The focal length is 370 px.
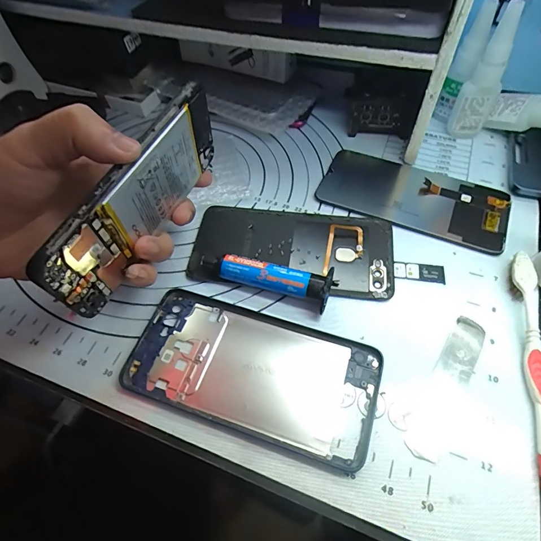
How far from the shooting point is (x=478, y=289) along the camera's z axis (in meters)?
0.259

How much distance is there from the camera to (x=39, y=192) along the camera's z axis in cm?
19.2

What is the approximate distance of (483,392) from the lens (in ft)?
0.724

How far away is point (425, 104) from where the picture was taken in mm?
280

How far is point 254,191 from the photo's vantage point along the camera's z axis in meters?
0.313

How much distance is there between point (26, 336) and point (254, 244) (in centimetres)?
17.1

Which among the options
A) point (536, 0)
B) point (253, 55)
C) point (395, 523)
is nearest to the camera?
point (395, 523)

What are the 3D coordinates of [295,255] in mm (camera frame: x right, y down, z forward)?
(19, -11, 280)

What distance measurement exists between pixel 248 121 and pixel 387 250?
0.180m

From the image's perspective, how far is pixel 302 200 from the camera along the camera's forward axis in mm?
309

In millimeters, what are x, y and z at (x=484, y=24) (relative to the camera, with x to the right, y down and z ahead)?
(166, -191, 284)

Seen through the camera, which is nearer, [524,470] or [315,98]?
[524,470]

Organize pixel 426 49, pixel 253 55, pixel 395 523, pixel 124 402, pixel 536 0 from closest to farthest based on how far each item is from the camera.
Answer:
pixel 395 523
pixel 124 402
pixel 426 49
pixel 536 0
pixel 253 55

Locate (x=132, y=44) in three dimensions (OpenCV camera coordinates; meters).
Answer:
(-0.123, -0.201, 0.326)

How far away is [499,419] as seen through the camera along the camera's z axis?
0.212 meters

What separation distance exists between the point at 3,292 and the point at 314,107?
315 millimetres

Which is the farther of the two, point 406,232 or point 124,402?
point 406,232

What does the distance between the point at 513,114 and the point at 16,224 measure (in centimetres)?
39.0

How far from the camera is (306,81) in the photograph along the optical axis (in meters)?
0.379

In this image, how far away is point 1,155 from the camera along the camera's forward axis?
18.1 cm

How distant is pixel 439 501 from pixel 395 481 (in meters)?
0.023

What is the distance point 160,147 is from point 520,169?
29.7cm

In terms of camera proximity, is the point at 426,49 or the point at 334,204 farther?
the point at 334,204
